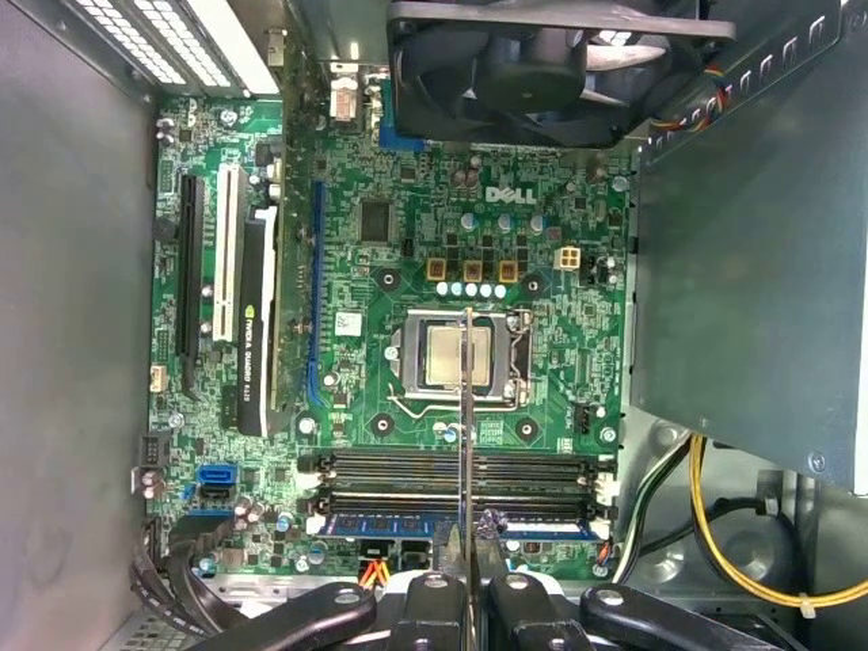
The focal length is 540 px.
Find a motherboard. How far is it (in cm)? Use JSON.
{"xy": [330, 244], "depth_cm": 27.6}
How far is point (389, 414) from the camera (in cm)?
27.9
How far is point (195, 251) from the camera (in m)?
0.26
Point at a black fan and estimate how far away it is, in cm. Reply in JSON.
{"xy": [544, 73], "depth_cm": 16.7}
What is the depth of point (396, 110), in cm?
19.9
